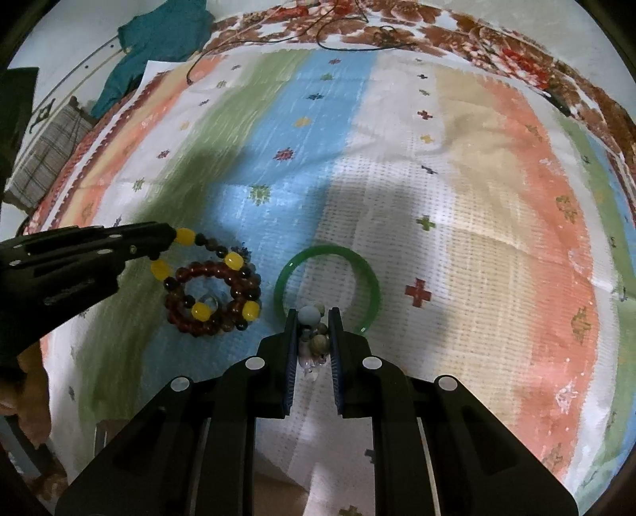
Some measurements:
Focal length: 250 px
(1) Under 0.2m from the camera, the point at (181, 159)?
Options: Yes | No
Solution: No
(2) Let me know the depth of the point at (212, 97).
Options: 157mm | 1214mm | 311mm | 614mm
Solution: 311mm
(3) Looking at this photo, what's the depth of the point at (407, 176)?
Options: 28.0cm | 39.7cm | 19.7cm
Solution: 19.7cm
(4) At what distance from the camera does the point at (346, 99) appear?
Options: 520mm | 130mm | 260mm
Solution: 260mm
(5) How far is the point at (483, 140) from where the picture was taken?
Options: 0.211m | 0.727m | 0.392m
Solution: 0.211m
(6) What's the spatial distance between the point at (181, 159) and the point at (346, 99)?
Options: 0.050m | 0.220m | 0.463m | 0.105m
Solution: 0.220m
